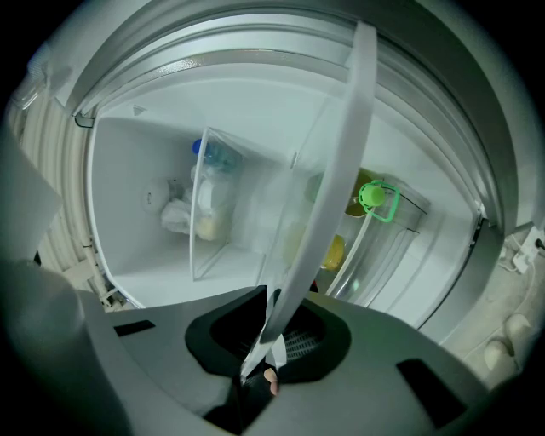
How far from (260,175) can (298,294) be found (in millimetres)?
495

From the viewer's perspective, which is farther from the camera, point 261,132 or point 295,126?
point 261,132

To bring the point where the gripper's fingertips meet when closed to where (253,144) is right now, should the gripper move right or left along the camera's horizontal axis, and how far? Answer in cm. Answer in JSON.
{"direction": "left", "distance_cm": 4.0}

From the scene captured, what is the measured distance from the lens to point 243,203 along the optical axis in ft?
1.77

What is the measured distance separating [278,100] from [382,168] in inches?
7.36

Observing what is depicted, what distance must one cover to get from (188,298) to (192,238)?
16.8 centimetres

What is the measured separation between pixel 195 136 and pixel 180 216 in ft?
0.82

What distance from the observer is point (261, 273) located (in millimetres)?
452

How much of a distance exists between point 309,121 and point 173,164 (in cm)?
45.4

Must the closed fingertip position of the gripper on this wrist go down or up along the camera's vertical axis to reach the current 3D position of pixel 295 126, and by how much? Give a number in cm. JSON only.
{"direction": "up", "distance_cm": 18.8}

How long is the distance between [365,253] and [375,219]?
7.5 centimetres

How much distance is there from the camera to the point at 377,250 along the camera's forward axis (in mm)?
232

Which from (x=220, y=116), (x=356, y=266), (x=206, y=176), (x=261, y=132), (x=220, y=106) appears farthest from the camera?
(x=206, y=176)

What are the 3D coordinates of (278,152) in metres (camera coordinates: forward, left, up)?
(0.320, -0.018, 0.180)

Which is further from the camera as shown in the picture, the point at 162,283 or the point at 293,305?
the point at 162,283

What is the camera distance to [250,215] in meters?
0.55

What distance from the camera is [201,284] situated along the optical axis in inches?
13.12

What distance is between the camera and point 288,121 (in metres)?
0.15

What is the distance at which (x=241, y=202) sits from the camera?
21.23 inches

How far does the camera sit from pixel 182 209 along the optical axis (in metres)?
0.37

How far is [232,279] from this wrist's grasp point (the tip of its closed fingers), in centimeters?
34.4

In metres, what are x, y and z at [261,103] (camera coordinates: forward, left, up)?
(0.121, 0.013, 0.138)

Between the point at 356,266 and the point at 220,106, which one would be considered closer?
the point at 220,106

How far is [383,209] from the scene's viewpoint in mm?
191

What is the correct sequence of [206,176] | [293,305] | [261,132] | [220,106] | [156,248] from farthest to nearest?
[156,248], [206,176], [261,132], [220,106], [293,305]

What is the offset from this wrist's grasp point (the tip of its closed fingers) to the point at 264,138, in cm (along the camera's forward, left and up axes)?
(12.9, 0.9, 22.0)

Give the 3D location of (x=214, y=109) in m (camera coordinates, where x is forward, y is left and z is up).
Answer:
(0.143, 0.084, 0.161)
